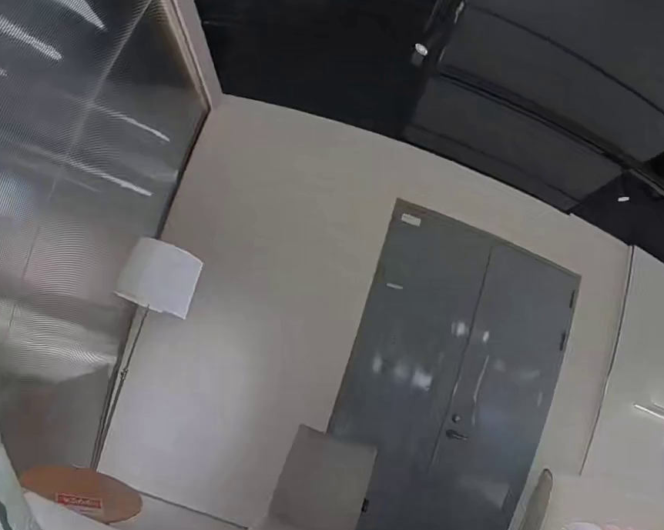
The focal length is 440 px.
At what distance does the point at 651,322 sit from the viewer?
2.88 meters

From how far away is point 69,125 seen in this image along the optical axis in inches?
58.84

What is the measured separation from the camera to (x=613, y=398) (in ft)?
8.92

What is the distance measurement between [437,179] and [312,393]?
5.441 ft

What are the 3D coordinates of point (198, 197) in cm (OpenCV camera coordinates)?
(-85.4, -47.2, 280.2)

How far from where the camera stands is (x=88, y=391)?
204.2 centimetres

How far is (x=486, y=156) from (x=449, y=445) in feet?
6.38

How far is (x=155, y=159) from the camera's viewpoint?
238.6cm

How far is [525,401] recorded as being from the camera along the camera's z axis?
105.46 inches

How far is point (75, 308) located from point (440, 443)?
89.24 inches

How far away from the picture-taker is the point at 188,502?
7.616 feet

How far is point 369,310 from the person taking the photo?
2724 millimetres

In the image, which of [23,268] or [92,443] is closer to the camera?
[23,268]

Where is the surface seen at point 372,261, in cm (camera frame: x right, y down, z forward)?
(25.4, -2.4, 279.3)

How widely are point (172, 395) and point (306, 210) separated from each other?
4.725 ft

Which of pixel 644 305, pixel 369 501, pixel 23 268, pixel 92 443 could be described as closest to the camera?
pixel 23 268

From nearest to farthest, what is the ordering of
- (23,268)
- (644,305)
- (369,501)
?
(23,268)
(369,501)
(644,305)

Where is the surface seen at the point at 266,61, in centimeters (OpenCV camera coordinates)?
(-45.5, -155.2, 311.8)

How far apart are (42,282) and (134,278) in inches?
16.70

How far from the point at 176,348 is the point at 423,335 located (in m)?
1.54

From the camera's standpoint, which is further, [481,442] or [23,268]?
[481,442]

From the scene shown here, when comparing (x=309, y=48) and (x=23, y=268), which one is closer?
(x=23, y=268)

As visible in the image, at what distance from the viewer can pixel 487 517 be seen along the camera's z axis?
2.49 metres
